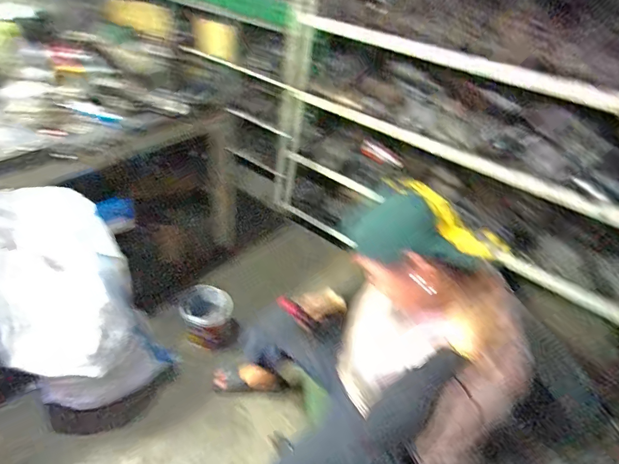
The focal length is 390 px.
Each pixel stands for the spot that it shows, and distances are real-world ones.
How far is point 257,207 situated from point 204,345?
0.830 meters

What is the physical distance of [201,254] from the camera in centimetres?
198.2

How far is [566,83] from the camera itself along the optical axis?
143.6 cm

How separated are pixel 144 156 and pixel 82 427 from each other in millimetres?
987

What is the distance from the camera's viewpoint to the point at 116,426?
134.0 cm

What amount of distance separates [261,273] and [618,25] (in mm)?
1749

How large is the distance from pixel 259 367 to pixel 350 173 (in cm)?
109.8

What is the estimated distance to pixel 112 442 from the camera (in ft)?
4.282

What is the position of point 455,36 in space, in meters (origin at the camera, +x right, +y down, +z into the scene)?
(0.531, -0.719, 1.494)

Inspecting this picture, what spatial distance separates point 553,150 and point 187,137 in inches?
54.48

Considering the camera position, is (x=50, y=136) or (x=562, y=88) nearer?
(x=50, y=136)

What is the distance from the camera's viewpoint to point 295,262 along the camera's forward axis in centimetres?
222.6

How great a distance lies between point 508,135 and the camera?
1.605 metres

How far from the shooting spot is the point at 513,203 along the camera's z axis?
1.692 m

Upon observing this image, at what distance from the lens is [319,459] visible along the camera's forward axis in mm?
1266

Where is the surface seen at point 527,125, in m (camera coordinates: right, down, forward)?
(0.822, -0.407, 1.569)

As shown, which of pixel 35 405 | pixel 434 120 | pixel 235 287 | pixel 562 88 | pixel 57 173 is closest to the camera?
pixel 57 173

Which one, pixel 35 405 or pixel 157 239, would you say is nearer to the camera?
pixel 35 405

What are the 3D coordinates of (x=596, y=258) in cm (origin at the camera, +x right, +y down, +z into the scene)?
(105.4, 9.9, 154.5)

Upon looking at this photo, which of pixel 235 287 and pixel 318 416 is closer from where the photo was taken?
pixel 318 416

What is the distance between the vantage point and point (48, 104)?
1.264 m

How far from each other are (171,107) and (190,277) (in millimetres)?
896

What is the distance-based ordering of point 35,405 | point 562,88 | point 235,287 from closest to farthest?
point 35,405 < point 562,88 < point 235,287
